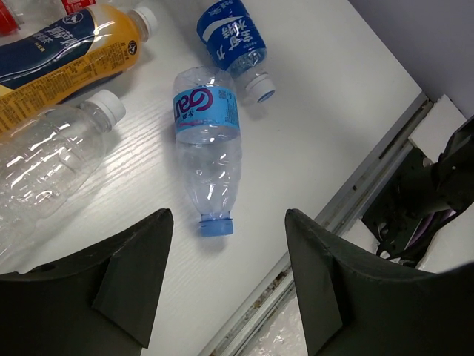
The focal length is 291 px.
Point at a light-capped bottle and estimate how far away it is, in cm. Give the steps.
Position in the image: (207, 148)
Endpoints: (203, 67), (215, 236)
Apparent span = √((215 − 203)² + (236 − 67)²) = 169 px
Actual span ≈ 16.3 cm
Distance = focal length × actual span / apparent span = 291 × 16.3 / 169 = 28.1 cm
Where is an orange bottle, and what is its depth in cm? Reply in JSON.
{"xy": [58, 56], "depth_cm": 22.9}
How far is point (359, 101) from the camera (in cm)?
46.2
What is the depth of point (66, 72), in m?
0.24
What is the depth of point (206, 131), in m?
0.27
